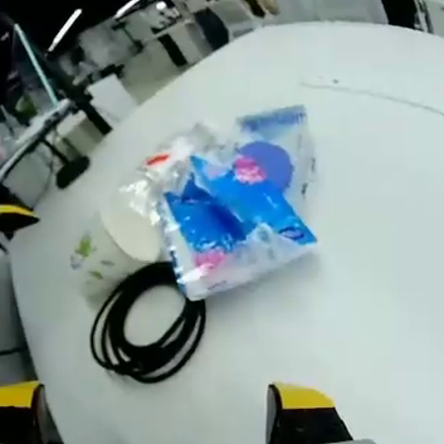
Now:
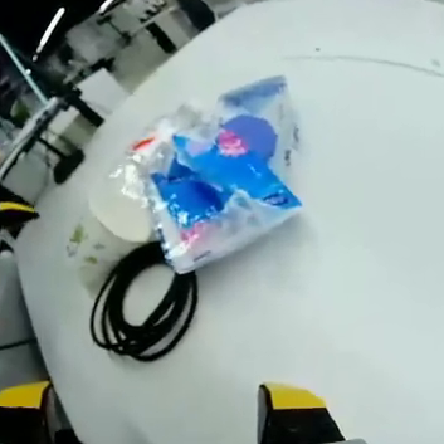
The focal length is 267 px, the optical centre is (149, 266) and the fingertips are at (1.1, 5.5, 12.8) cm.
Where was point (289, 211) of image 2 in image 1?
[306, 247]
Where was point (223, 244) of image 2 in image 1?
[238, 275]
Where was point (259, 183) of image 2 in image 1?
[276, 214]
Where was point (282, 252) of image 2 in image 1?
[294, 285]
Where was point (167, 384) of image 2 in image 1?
[169, 407]
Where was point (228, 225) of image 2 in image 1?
[246, 256]
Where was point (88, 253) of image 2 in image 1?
[94, 267]
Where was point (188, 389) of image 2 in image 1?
[189, 413]
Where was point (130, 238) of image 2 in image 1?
[138, 256]
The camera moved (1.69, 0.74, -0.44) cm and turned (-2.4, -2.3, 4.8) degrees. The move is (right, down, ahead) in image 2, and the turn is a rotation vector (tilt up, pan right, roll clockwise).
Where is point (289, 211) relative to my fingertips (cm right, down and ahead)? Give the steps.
Match in image 1: (306, 247)
Lens distortion: too large to triangulate
Depth ≈ 15.2 cm
Right of the camera ≈ 9.0 cm
Down from the camera ≈ -3.5 cm
Offset = (right, down, depth) - fingertips = (9.0, -3.5, 15.2) - (1.1, 5.5, 12.8) = (7.9, -9.0, 2.4) cm
Between the fingers? no
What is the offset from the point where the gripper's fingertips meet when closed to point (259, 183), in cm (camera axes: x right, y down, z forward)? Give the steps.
Match in image 1: (276, 214)
Lens distortion: noticeable, but triangulation still works here
Corrected for the turn = (276, 214) rotated by (2.4, 2.3, -4.8) degrees = (285, 190)
Shift in x = 285 - 259 = 26 px
Pixels from centre = 285 - 149 = 136 px
Depth = (focal length × move right - pixels from centre × move ahead) / shift = (267 × 1.69 - 136 × (-0.44)) / 26 = (451.23 - (-59.84)) / 26 = 511.07 / 26 = 19.7 cm
Right of the camera ≈ 9.0 cm
Down from the camera ≈ -6.8 cm
Offset = (right, down, depth) - fingertips = (9.0, -6.8, 19.7) - (1.1, 5.5, 12.8) = (7.9, -12.3, 6.9) cm
Between the fingers? no
